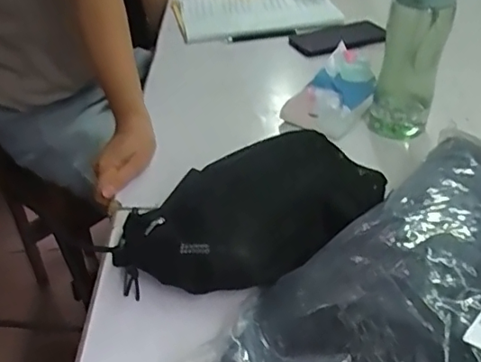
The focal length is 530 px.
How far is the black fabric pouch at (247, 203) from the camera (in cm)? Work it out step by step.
Endpoints: (123, 291), (385, 177)
True size ≈ 27.1 cm
Size in the image = sqrt((385 - 123)^2 + (291 - 177)^2) = 286 px
Depth = focal length * true size / size in the image = 530 * 27.1 / 286 = 50.2 cm
